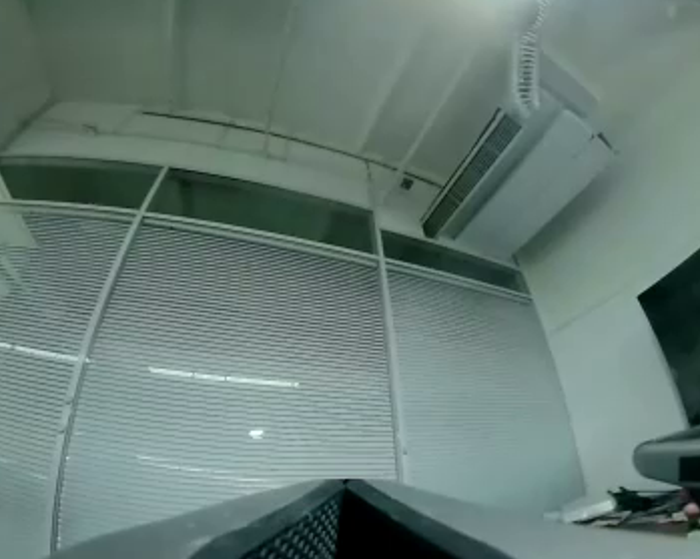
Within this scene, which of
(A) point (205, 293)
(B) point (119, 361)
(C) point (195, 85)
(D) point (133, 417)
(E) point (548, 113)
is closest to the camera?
(D) point (133, 417)

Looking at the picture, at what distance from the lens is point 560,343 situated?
181.6 centimetres

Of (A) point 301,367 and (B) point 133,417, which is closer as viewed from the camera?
(B) point 133,417

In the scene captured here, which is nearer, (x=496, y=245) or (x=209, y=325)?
(x=209, y=325)

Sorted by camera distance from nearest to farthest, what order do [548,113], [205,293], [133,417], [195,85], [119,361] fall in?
[133,417] < [119,361] < [205,293] < [548,113] < [195,85]

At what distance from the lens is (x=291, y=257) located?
1.540 meters

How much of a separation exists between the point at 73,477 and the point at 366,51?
2.606 m

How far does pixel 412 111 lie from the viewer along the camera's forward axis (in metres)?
2.118

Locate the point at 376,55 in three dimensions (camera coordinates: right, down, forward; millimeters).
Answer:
(173, -1467, 1790)

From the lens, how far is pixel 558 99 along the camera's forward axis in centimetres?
181.3

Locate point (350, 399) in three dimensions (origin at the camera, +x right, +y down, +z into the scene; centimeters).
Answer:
(0.2, 50.4, 120.2)

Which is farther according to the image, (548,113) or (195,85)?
(195,85)

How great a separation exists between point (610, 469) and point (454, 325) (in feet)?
4.207

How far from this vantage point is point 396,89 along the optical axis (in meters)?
1.988

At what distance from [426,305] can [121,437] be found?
1.558 meters

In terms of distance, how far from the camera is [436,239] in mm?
2110

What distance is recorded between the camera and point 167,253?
1293 mm

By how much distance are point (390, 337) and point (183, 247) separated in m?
1.090

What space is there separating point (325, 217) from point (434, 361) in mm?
1044

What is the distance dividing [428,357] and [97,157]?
2247mm

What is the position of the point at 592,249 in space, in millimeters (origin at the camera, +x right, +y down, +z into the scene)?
(1636, -254, 1769)

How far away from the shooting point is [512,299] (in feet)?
6.657

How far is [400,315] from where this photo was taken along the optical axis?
1566 mm
